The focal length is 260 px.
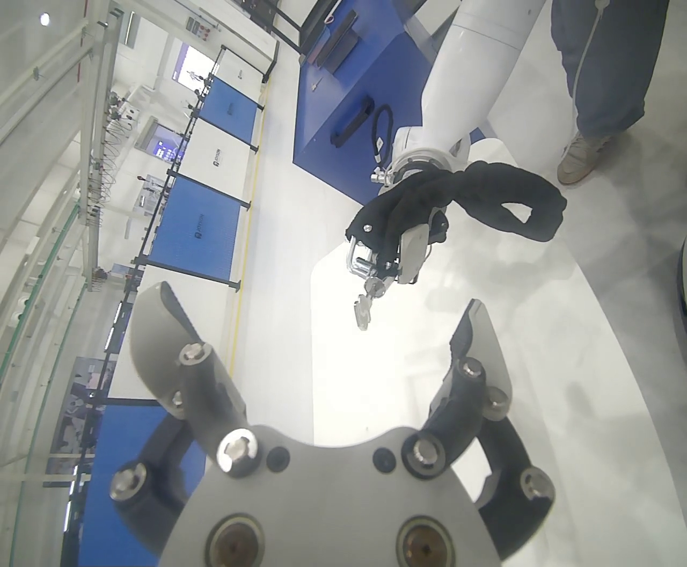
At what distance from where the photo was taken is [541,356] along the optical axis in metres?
0.325

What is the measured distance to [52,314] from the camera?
11.957 ft

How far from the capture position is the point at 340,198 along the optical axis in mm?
2064

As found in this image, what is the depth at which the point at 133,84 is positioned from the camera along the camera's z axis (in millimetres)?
4686

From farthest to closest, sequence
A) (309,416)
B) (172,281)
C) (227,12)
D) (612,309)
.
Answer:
(227,12) > (172,281) > (309,416) > (612,309)

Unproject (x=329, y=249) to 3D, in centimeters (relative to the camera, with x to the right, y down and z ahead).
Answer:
(-3.2, -26.0, 200.0)

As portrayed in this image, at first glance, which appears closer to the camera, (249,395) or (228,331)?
(249,395)

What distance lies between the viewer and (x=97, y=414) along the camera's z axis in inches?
90.98

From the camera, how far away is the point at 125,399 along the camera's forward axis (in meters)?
2.357

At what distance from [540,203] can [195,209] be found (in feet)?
13.219

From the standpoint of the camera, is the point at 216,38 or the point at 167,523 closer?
the point at 167,523

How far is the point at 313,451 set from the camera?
61 mm

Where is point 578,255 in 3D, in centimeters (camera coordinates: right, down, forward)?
(80.8, -9.0, 80.2)

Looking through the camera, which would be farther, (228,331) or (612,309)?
(228,331)

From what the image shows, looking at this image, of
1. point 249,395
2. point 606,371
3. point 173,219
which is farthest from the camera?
point 173,219

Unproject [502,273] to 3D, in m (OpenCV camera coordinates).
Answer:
(0.262, -0.016, 0.393)

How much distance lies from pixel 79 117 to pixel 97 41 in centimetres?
134.8

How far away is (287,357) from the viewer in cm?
207.1

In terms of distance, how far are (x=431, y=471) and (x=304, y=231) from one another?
2445 mm

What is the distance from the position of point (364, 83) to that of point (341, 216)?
1425 millimetres

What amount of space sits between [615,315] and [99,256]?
566.9 cm

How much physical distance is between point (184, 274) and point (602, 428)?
3.600m

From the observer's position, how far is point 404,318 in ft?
1.681
